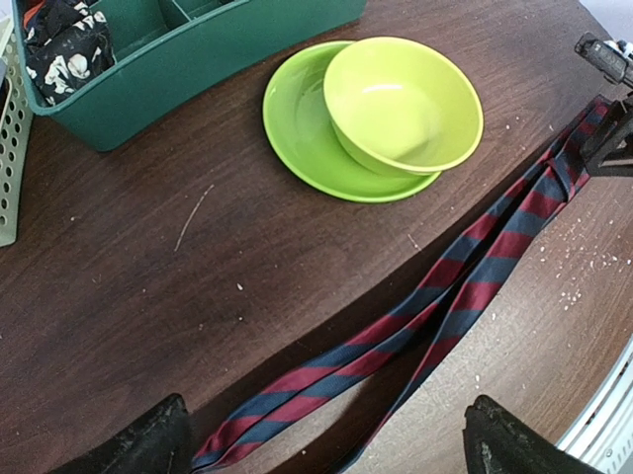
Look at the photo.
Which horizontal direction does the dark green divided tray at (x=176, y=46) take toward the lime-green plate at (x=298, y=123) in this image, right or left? right
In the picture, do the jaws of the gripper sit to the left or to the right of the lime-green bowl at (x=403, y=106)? left
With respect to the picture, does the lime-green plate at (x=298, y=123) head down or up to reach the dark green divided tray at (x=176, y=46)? up
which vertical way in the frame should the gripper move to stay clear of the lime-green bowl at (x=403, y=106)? down
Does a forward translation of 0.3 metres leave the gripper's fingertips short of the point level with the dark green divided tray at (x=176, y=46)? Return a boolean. False
